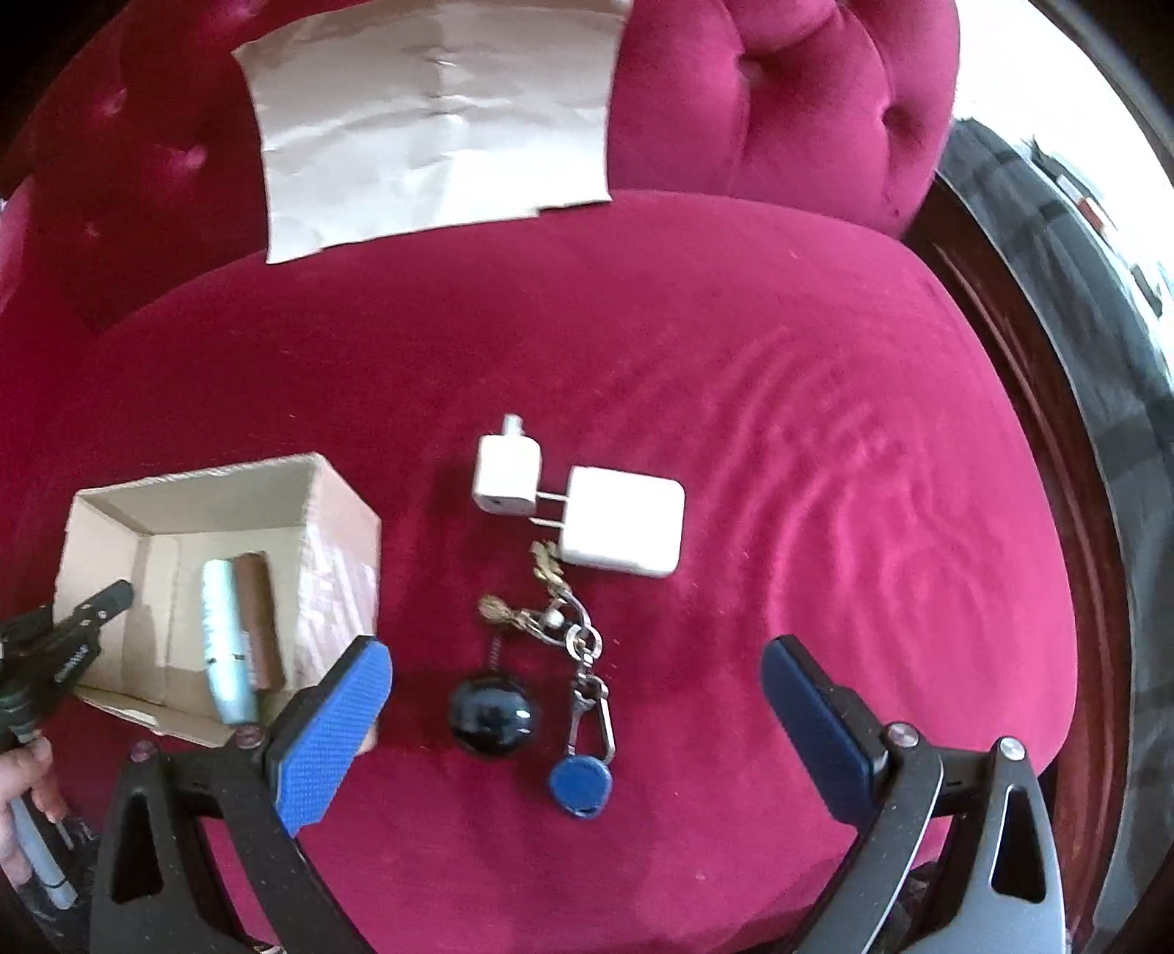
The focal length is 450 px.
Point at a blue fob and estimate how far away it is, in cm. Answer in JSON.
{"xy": [580, 780], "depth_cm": 17.0}
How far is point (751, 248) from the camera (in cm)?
30.7
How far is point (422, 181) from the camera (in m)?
0.29
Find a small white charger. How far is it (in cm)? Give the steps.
Position in the image: (507, 475)
Edges: (502, 514), (515, 415)
Size in the image = sqrt((515 - 502)^2 + (514 - 415)^2) = 100 px
True size: about 4.8 cm
Distance from the camera = focal length * true size / size in the image = 450 * 4.8 / 100 = 21.6 cm
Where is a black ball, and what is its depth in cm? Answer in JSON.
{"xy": [491, 710], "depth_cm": 15.6}
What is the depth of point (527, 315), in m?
0.27
